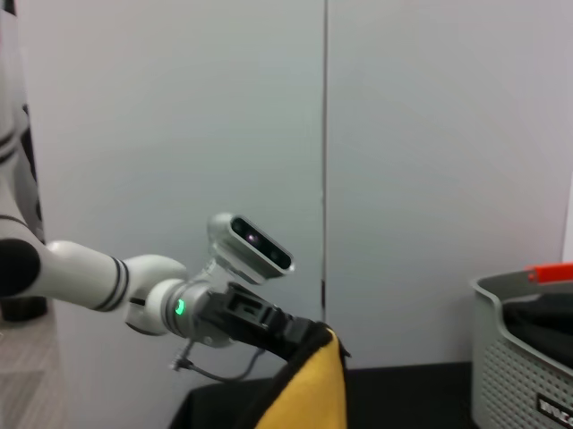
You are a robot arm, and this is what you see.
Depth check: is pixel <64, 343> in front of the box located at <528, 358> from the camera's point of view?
no
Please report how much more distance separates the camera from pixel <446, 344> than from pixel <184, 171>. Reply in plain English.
11.4 cm more distance.
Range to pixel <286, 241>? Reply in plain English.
The depth is 78.2 cm.
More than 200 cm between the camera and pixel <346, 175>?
no
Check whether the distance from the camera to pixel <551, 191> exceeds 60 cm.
yes
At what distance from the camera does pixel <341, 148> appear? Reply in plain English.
Estimated at 76.1 cm.
